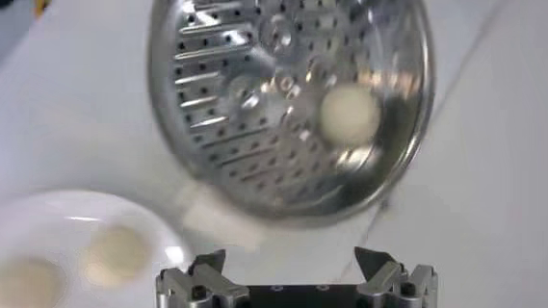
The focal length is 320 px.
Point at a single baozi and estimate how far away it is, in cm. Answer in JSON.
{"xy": [350, 111], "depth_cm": 35.7}
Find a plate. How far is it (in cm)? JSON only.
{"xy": [73, 217], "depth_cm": 41.2}
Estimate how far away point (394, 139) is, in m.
0.36
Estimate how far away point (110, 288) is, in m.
0.45
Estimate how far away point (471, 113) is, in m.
0.67
